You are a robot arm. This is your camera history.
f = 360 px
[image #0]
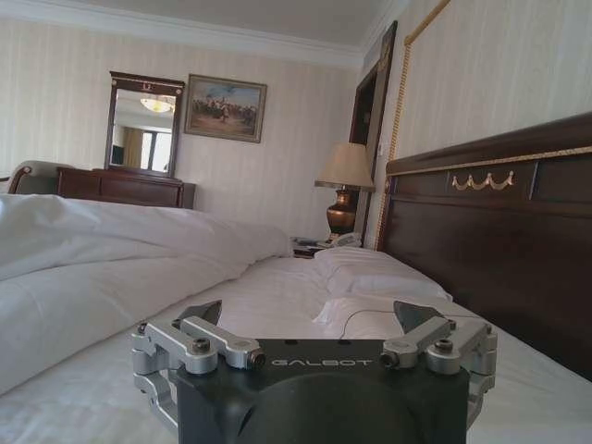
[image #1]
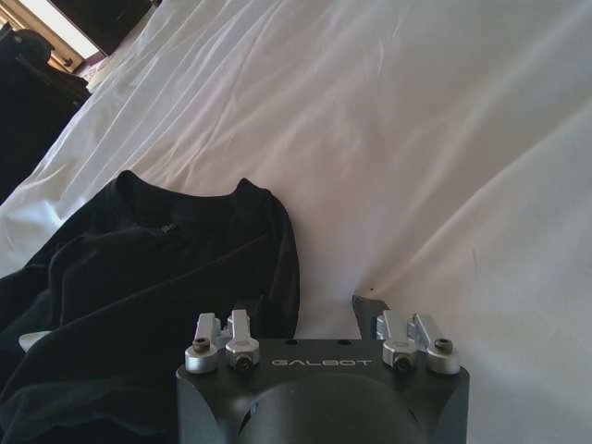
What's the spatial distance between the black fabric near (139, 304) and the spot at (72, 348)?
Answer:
0.04 meters
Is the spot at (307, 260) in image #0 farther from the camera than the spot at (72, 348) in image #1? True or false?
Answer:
True
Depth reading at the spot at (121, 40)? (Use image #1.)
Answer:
4.23 meters
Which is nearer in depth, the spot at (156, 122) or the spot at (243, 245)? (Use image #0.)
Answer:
The spot at (243, 245)
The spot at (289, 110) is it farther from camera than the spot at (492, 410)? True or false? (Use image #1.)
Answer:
True
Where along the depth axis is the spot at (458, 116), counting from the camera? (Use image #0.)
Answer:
1.49 meters
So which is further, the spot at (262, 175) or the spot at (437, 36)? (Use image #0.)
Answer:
The spot at (262, 175)
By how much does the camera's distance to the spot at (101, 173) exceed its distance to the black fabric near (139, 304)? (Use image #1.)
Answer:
0.29 meters
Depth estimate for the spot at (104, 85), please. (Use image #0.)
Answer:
3.68 meters
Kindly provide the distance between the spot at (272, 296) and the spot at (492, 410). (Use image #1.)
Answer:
0.12 meters
